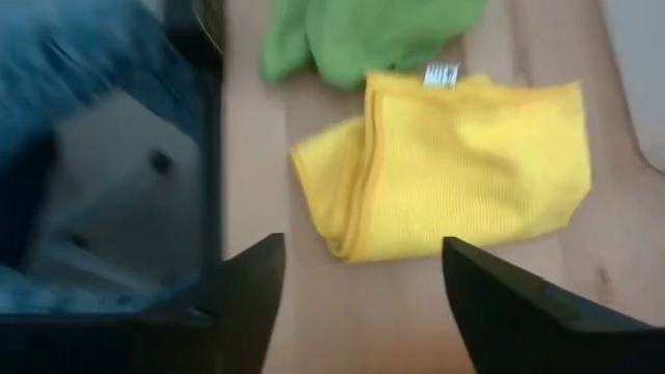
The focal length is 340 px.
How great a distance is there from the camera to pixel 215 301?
62mm

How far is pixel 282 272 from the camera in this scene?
0.325 feet

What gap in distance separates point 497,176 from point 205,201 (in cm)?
18.9

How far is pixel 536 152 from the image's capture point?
196mm

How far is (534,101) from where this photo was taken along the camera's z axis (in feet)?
0.666

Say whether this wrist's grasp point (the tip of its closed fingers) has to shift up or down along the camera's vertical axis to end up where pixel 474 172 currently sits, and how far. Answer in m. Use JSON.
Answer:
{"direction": "up", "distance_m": 0.028}

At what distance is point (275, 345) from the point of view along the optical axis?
220mm

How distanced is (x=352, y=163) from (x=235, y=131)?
93 millimetres

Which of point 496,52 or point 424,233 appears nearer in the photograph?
point 424,233

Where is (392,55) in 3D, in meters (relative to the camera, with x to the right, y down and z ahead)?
(0.040, -0.091, 0.229)

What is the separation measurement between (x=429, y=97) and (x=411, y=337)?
0.519ft

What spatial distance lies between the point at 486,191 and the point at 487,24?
0.143 m

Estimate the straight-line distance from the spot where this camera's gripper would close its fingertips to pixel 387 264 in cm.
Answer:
12.5

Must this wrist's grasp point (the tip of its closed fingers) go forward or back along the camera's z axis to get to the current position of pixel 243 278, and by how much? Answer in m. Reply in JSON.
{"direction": "back", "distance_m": 0.038}

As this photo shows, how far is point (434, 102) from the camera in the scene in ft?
0.712

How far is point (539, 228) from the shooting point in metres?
0.205

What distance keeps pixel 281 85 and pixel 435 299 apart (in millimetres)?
186

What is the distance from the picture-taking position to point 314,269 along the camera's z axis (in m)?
0.227

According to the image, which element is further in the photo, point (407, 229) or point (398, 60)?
point (398, 60)

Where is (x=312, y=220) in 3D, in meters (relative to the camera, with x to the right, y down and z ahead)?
(-0.015, 0.022, 0.232)

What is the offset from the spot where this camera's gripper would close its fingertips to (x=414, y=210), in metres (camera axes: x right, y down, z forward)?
(0.036, -0.006, 0.087)

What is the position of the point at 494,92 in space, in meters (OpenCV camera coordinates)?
(0.104, -0.062, 0.218)

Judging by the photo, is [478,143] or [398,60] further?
[398,60]

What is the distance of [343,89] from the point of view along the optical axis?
24.6 centimetres

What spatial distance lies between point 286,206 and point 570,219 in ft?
0.653
